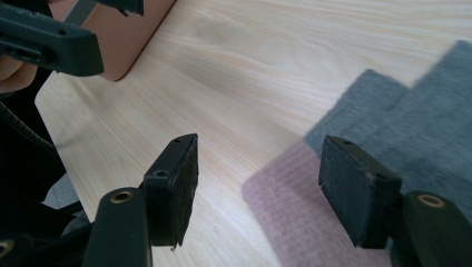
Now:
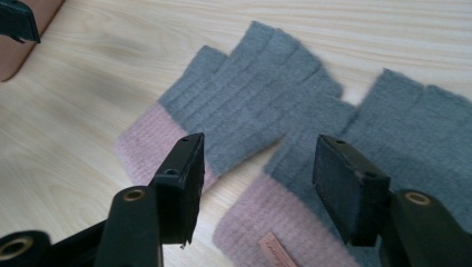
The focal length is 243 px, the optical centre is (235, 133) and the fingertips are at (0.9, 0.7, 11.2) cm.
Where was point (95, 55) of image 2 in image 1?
[208, 62]
